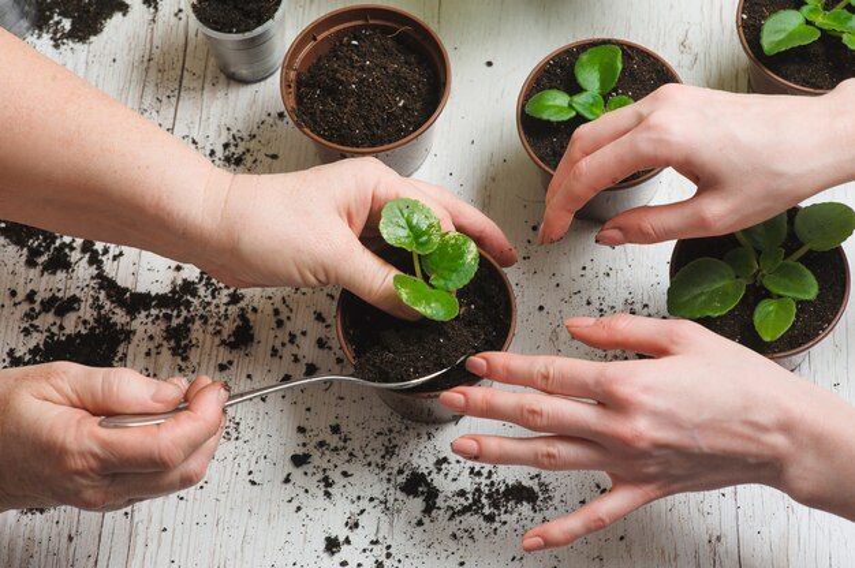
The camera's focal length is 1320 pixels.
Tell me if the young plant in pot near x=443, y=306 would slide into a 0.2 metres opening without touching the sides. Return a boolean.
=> True
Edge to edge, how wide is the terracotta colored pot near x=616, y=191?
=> Approx. 0.095 metres
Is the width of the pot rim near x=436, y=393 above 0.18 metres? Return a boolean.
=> False
